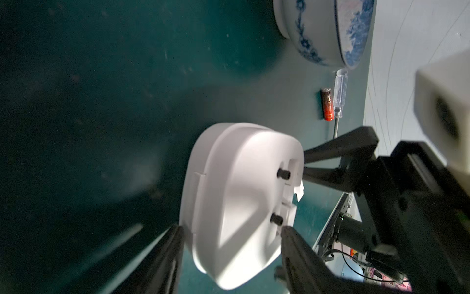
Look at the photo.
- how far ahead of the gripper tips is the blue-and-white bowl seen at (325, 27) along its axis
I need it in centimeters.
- About 5.6 centimeters, forward only.
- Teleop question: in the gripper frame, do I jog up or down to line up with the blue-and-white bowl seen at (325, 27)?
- You'd move up.
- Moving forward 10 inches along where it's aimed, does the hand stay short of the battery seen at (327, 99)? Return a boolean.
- False
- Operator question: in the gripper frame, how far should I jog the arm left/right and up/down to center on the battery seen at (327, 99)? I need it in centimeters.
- It's 13.7 centimeters right and 3.3 centimeters up in the gripper's frame.
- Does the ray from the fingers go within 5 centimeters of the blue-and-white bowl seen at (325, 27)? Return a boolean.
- False
